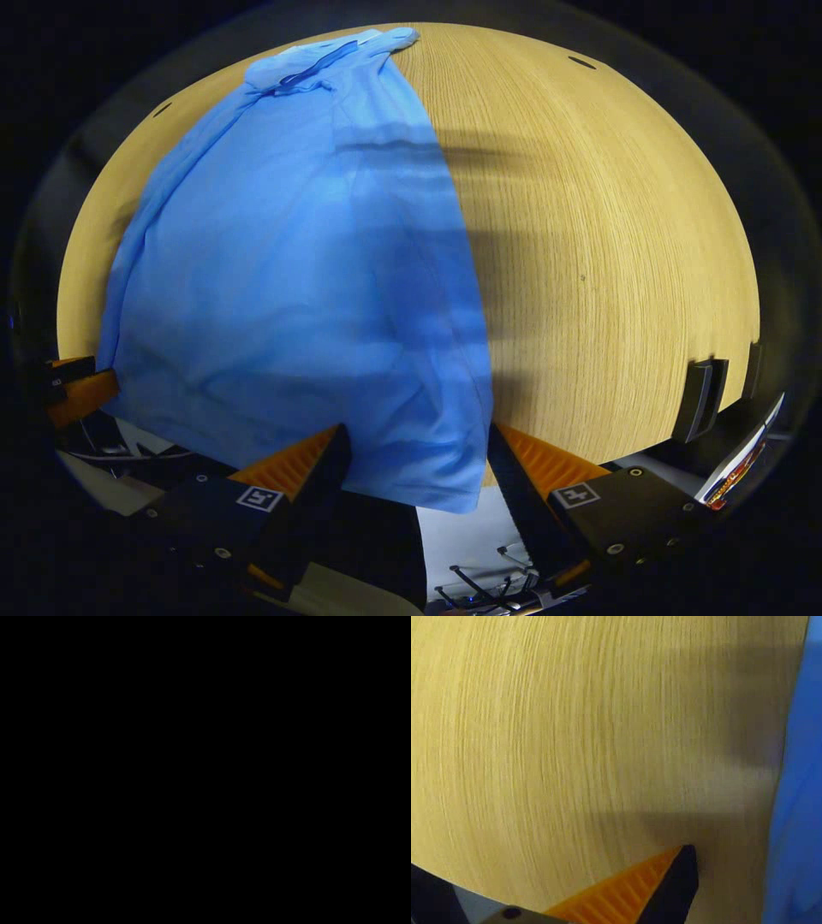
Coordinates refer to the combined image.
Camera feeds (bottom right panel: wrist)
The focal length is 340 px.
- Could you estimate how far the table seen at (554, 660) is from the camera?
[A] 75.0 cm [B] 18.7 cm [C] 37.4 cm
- B
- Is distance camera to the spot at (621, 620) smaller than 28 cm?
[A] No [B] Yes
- B
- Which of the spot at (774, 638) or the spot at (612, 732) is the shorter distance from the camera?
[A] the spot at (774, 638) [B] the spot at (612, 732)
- A
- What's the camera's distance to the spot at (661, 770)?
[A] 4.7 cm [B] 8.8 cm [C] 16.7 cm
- C
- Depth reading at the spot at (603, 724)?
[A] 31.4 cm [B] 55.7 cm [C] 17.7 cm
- C
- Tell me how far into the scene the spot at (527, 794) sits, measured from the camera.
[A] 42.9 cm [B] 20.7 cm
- B
